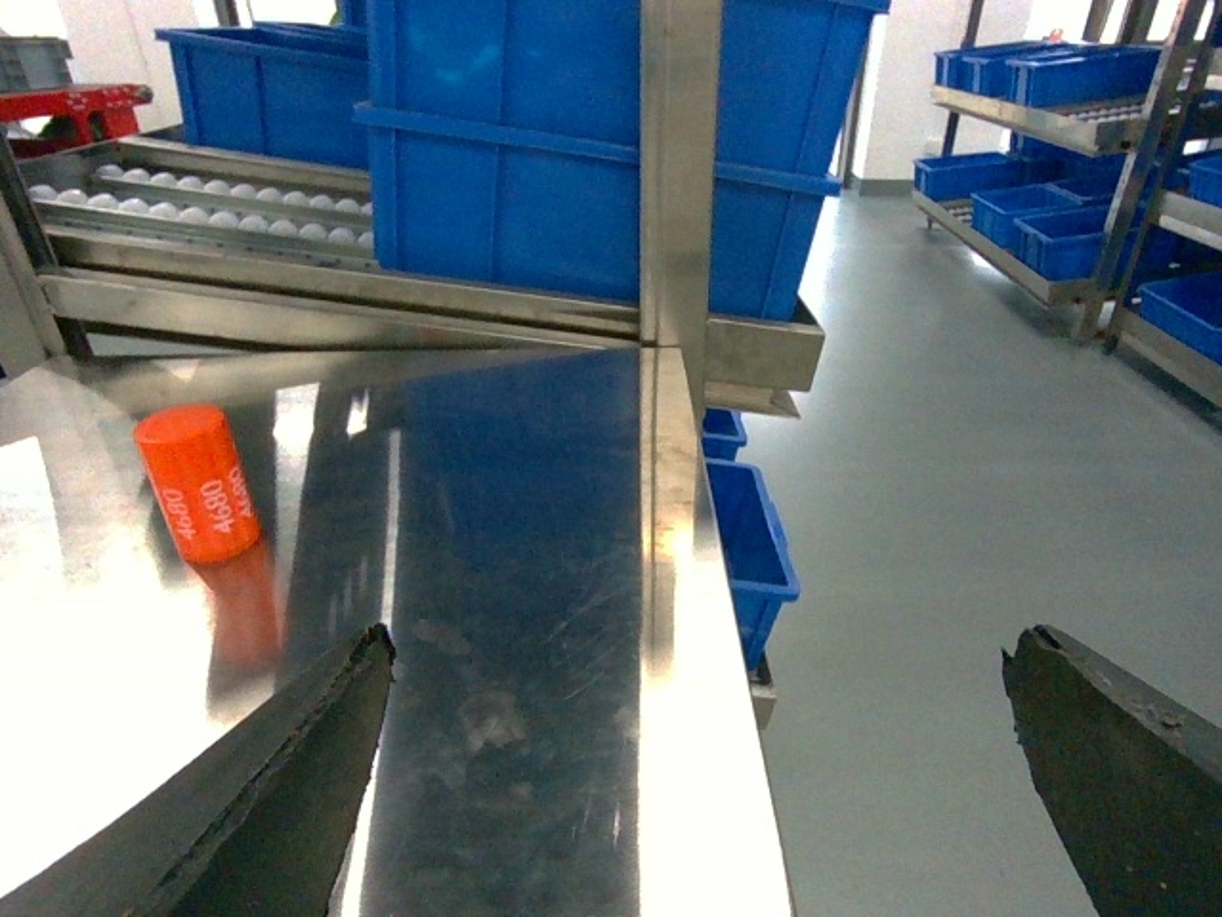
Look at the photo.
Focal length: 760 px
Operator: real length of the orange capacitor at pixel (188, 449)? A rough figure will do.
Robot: 9 cm
